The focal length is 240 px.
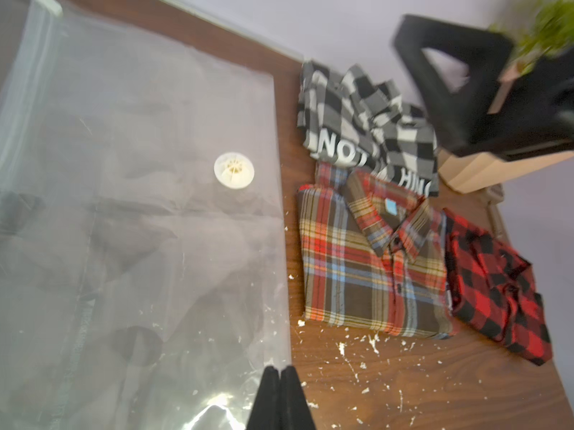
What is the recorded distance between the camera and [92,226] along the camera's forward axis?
0.242 metres

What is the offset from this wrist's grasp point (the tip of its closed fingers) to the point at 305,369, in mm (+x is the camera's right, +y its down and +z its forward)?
(26, 121, 193)

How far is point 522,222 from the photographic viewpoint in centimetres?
64.6

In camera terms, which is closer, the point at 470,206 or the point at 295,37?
the point at 295,37

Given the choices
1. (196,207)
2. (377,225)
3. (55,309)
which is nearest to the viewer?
(55,309)

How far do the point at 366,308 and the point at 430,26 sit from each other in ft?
0.943

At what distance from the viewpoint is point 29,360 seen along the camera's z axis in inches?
7.29

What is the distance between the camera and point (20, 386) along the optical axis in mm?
177

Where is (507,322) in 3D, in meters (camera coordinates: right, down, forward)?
(0.408, 0.187, 0.456)

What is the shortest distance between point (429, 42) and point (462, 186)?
51.7 centimetres

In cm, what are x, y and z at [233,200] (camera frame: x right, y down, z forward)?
(-7.3, -1.7, 32.5)

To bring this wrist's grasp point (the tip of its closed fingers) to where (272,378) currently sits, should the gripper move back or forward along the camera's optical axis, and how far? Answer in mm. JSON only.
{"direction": "back", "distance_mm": 19}

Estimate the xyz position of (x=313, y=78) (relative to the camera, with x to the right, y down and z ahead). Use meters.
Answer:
(0.045, -0.220, 0.435)

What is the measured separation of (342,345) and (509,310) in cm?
37.8

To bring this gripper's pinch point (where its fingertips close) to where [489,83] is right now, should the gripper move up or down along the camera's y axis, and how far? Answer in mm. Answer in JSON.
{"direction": "up", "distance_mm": 130}

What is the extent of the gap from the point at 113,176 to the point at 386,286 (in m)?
0.377

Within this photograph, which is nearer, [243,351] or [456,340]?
[243,351]

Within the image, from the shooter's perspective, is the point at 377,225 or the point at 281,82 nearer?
the point at 377,225

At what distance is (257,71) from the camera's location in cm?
44.7

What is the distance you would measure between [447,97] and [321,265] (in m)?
0.222

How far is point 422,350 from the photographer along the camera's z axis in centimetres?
38.1

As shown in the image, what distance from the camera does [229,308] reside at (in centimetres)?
27.3

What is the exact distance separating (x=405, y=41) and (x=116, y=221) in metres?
0.293

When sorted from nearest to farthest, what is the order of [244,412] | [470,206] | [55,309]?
[55,309] < [244,412] < [470,206]

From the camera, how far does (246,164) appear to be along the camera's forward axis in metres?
0.355

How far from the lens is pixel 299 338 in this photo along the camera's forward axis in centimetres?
29.7

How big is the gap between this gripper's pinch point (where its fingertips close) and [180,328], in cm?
19.5
